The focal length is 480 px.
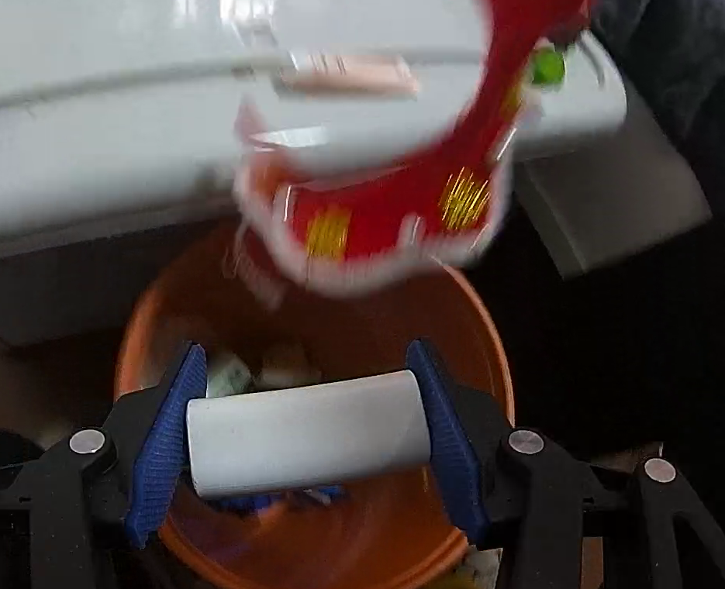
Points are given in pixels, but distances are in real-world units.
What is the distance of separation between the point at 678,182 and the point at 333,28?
0.371 meters

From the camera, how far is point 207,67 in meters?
0.208

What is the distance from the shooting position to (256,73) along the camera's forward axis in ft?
0.710

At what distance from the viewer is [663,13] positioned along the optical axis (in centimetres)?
32.8

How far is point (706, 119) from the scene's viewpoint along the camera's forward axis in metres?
0.337

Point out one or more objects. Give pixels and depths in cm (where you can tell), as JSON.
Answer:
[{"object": "orange bin", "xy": [345, 582], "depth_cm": 24.9}, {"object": "pink strip", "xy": [353, 78], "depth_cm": 22.5}, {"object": "white cylinder", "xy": [306, 442], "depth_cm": 9.9}, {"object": "red cloth ornament", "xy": [407, 198]}, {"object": "white table", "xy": [74, 67], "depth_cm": 18.0}]

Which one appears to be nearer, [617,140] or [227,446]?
[227,446]

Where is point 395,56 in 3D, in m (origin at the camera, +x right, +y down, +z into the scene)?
(0.022, -0.139, 0.257)

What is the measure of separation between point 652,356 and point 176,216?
14.59 inches

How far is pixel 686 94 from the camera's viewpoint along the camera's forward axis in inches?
13.52

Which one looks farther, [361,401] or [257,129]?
[257,129]

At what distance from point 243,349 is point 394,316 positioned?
0.542ft

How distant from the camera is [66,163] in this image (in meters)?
0.162

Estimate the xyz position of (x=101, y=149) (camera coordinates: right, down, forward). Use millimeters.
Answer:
(-109, -59, 171)

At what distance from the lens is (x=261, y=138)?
0.659 feet

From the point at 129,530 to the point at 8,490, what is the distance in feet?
0.084

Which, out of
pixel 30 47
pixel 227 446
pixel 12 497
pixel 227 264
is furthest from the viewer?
pixel 227 264

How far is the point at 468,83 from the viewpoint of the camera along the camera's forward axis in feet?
0.889
